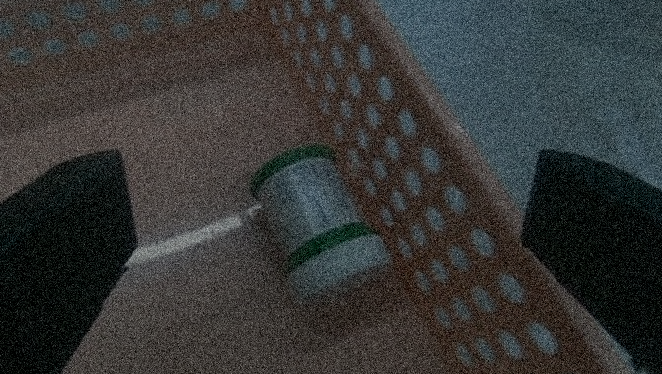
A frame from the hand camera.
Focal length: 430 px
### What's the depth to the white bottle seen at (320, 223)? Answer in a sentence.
Its depth is about 15.6 centimeters.

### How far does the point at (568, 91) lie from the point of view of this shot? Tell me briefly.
Around 24.6 centimeters.

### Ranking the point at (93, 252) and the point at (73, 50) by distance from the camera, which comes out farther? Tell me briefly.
the point at (73, 50)

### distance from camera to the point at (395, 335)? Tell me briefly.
Looks like 17.9 centimeters.

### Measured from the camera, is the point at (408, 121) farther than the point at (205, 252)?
No

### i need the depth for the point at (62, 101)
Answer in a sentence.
I'd say 20.1 centimeters.

